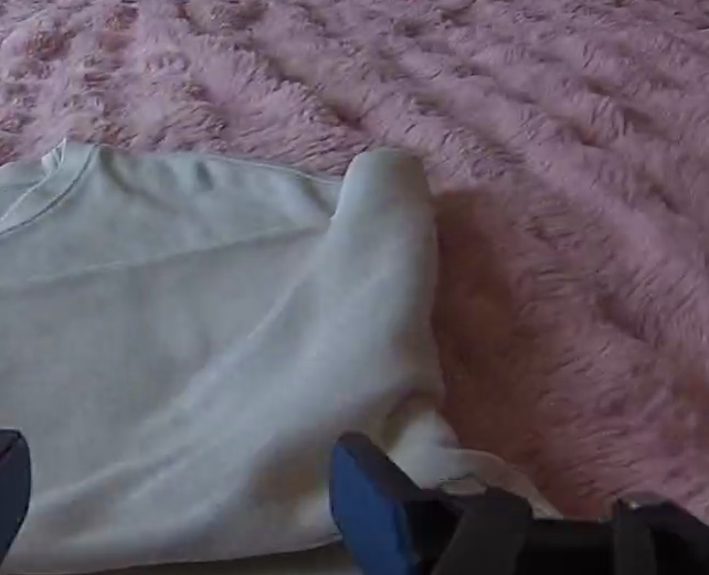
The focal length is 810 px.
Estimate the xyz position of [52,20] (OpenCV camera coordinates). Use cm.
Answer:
(-32.4, -29.5, 83.4)

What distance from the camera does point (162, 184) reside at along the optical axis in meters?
0.423

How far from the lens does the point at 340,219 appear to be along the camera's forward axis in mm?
359

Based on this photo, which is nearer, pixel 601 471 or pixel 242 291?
pixel 601 471

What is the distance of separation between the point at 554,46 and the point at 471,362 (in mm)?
411

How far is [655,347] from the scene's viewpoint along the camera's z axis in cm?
30.4

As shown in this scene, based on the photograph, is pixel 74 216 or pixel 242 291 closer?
pixel 242 291

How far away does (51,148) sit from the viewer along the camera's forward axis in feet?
1.577

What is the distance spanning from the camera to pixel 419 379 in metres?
0.262

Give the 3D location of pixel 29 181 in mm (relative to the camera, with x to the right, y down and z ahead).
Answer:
(-182, -60, 439)

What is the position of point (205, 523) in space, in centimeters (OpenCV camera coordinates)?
(-4.0, 6.7, 22.5)

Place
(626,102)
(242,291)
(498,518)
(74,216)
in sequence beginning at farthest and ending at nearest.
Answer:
(626,102)
(74,216)
(242,291)
(498,518)

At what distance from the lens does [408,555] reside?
0.314ft

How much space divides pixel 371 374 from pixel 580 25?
519 millimetres

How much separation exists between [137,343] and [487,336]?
0.133m

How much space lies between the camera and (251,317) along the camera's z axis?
0.320 meters

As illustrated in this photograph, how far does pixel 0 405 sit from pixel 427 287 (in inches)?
6.38

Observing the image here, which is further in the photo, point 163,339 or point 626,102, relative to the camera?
point 626,102

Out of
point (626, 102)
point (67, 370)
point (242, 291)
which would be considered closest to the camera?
point (67, 370)

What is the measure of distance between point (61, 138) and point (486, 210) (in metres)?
0.267

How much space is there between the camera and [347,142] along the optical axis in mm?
456

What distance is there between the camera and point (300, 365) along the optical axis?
280mm

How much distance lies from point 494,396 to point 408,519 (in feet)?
0.621
